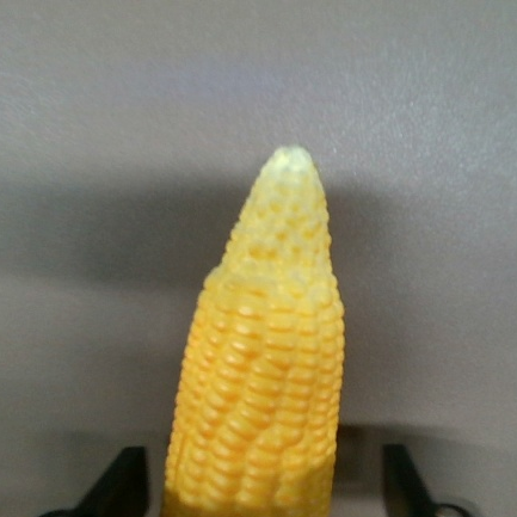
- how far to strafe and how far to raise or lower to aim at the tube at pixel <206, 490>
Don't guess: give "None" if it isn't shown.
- None
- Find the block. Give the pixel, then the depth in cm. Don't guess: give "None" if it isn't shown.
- None
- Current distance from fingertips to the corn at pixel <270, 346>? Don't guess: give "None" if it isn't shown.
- 7.5cm
